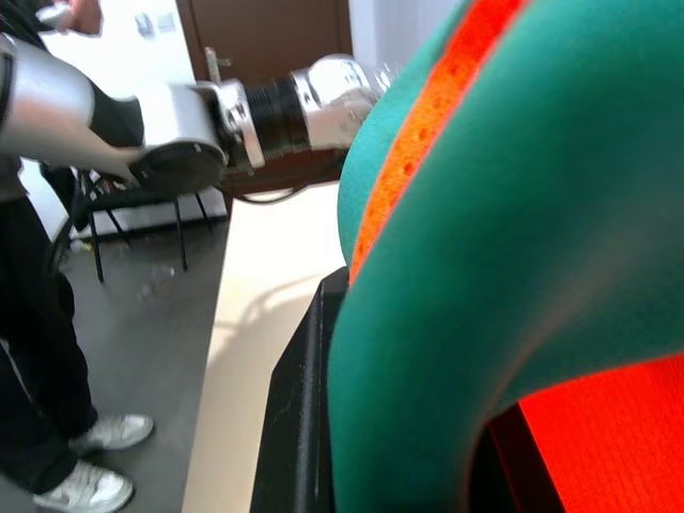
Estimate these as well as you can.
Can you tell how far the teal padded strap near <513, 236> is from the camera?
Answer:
0.049 m, roughly.
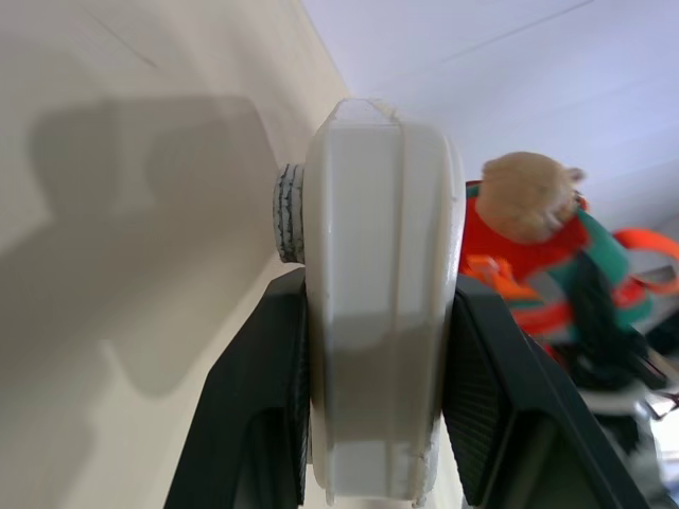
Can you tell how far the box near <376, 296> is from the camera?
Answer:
0.071 m, roughly.
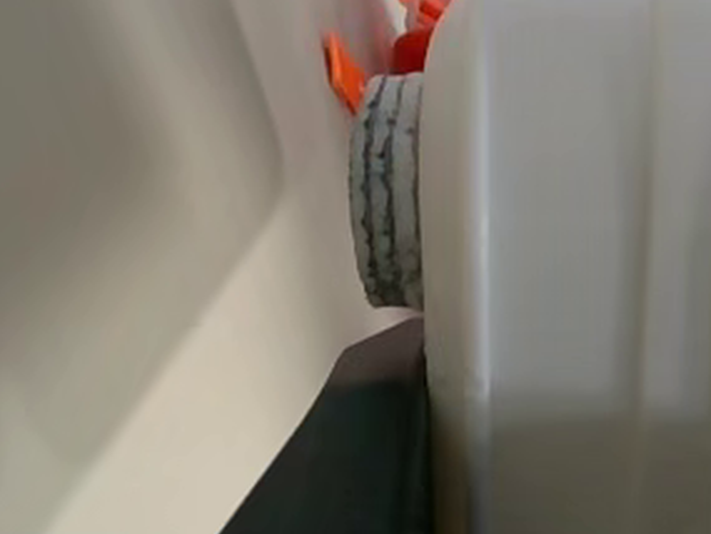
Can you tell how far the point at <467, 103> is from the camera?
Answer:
0.070 m, roughly.
